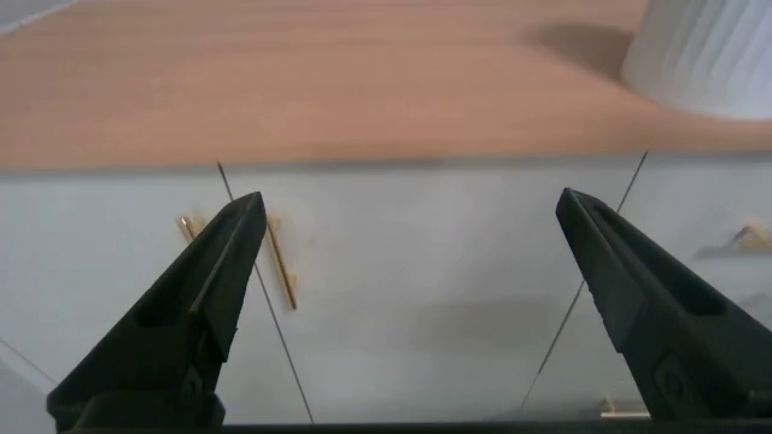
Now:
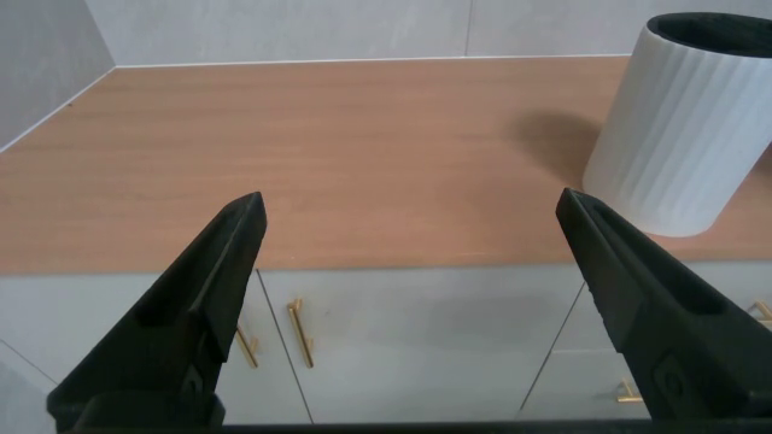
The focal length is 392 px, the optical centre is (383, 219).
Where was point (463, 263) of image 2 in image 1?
[483, 151]
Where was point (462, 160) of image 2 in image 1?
[474, 62]
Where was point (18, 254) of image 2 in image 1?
out of view
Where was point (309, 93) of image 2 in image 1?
[296, 18]
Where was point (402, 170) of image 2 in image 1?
[402, 72]
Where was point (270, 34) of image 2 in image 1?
out of view
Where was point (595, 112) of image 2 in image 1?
[625, 23]
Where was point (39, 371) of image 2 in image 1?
out of view
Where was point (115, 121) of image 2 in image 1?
[73, 47]
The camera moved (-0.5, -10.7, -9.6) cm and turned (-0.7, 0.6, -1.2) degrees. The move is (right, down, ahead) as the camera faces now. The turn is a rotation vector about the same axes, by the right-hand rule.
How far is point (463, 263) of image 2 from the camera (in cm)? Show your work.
Same point in image 1: (483, 151)
Lens distortion: small
Corrected for the turn = (483, 151) rotated by (0.7, -0.6, 1.2) degrees = (480, 148)
Shift in y = 148 − 263 = -115 px
Pixels from centre = 148 − 219 = -71 px
Depth = (focal length × move down − pixels from centre × move ahead) / shift = (392 × (-10.7) − (-71) × (-9.6)) / (-115) = (-4194.4 − 681.6) / (-115) = -4876 / (-115) = 42.4 cm
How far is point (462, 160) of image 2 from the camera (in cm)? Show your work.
Same point in image 1: (474, 62)
Lens distortion: small
Corrected for the turn = (474, 62) rotated by (0.7, -0.6, 1.2) degrees = (473, 59)
Shift in y = 59 − 160 = -101 px
Pixels from centre = 59 − 219 = -160 px
Depth = (focal length × move down − pixels from centre × move ahead) / shift = (392 × (-10.7) − (-160) × (-9.6)) / (-101) = (-4194.4 − 1536) / (-101) = -5730.4 / (-101) = 56.7 cm
